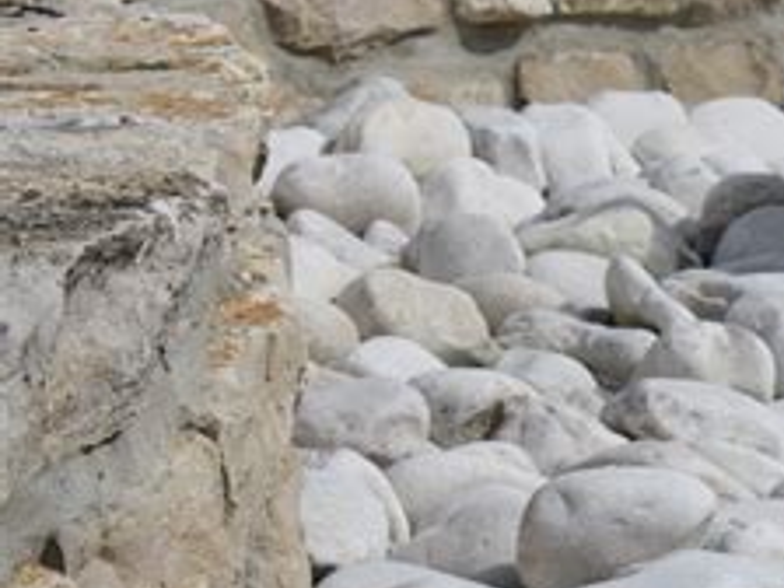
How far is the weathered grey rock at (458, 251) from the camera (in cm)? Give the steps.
Edges: (405, 264), (522, 247)
Actual span ≈ 17.8 cm
Span in pixels = √((522 − 405)² + (264 − 247)²) = 118 px
Focal length ≈ 3190 px
Distance from the camera = focal length × actual span ÷ span in pixels = 3190 × 17.8 ÷ 118 = 481.2 cm
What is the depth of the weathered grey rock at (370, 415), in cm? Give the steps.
Edges: (297, 404), (430, 435)
Actual span ≈ 16.3 cm
Span in pixels = √((430 − 297)² + (435 − 404)²) = 137 px
Distance from the camera = focal length × actual span ÷ span in pixels = 3190 × 16.3 ÷ 137 = 379.5 cm
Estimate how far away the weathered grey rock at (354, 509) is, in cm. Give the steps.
Edges: (346, 448), (346, 565)
Actual span ≈ 12.3 cm
Span in pixels = 565 − 448 = 117 px
Distance from the camera = focal length × actual span ÷ span in pixels = 3190 × 12.3 ÷ 117 = 335.4 cm
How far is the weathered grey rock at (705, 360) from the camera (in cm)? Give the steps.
Edges: (644, 354), (775, 378)
Actual span ≈ 17.8 cm
Span in pixels = √((775 − 644)² + (378 − 354)²) = 133 px
Distance from the camera = focal length × actual span ÷ span in pixels = 3190 × 17.8 ÷ 133 = 426.9 cm
